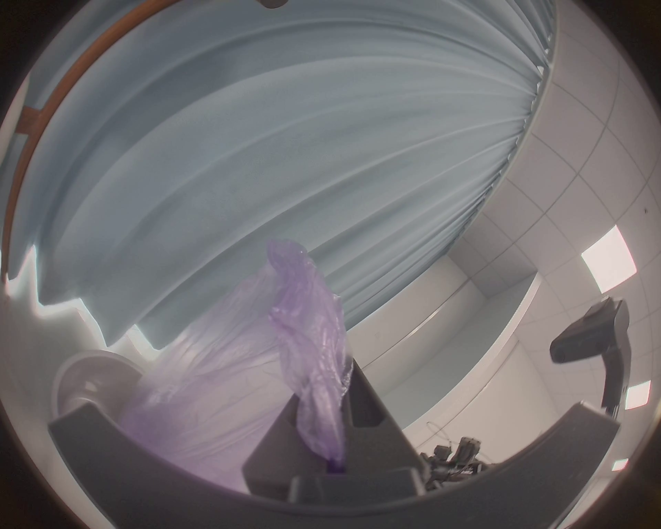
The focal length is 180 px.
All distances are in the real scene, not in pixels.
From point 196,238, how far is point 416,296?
2.832 metres

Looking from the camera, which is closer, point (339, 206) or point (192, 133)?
point (192, 133)

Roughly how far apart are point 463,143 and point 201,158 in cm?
92.7

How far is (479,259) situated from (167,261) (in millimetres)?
3115

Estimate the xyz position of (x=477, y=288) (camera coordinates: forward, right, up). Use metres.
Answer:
(2.423, 2.437, -0.376)

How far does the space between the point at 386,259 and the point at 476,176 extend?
811mm

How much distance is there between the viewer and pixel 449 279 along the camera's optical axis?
2.574 m

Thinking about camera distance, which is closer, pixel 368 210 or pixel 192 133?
pixel 192 133

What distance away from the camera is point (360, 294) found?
1.291m

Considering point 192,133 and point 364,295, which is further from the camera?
point 364,295

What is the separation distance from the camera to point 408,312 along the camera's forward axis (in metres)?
2.513

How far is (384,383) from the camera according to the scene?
220.1cm

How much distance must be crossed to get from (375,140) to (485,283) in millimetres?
3030

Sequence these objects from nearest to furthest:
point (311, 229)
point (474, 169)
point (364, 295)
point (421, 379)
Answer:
1. point (311, 229)
2. point (474, 169)
3. point (364, 295)
4. point (421, 379)

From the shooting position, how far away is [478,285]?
2.382 m

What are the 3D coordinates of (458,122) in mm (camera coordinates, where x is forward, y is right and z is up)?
(414, 432, 482)

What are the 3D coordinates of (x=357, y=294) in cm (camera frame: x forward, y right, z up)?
(125.7, 19.4, -21.1)

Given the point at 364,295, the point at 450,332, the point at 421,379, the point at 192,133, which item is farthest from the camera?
the point at 450,332

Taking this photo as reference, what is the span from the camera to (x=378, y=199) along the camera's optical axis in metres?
0.511

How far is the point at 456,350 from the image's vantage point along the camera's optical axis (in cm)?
183.7

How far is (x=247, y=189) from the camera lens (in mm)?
284

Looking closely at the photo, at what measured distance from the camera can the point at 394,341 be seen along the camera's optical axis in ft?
7.864

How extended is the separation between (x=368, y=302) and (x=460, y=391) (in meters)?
1.225
